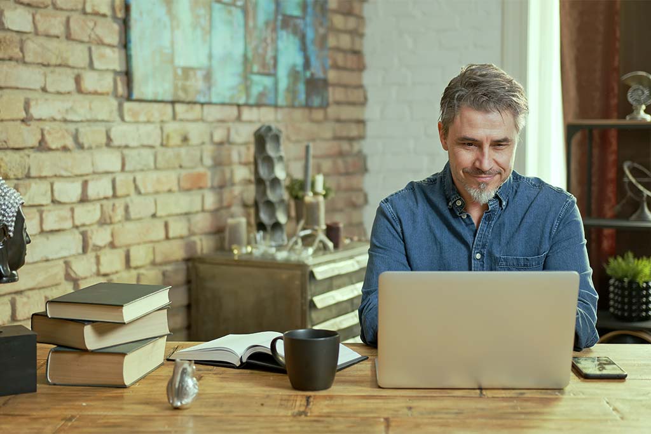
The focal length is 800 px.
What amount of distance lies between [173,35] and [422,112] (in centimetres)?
154

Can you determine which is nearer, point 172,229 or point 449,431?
point 449,431

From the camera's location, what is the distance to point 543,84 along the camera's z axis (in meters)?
3.78

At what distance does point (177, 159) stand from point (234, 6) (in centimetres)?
70

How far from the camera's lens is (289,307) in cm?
291

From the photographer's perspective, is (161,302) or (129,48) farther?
(129,48)

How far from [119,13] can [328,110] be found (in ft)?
4.56

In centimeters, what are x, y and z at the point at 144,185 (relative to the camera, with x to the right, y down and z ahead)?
(-66, -12, 290)

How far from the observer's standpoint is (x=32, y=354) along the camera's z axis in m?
1.44

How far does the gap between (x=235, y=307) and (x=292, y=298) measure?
0.24 m

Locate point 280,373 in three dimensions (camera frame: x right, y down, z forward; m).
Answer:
(-0.09, 0.30, 1.52)

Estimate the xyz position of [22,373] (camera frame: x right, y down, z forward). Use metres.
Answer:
(-0.54, 0.28, 1.42)

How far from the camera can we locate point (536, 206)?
1.95m

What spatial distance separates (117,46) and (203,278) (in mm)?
920

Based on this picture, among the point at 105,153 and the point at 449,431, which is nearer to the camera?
the point at 449,431

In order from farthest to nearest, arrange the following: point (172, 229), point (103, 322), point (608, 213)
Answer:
1. point (608, 213)
2. point (172, 229)
3. point (103, 322)

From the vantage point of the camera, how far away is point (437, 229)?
1.98 metres

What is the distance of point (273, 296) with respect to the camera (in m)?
2.94

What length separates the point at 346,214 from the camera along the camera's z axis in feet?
13.4

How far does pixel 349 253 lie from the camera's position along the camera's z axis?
3.17 m

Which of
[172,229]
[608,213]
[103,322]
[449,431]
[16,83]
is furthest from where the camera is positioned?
[608,213]

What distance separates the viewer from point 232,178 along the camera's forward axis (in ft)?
10.9

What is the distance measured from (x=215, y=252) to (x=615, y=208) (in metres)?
1.81
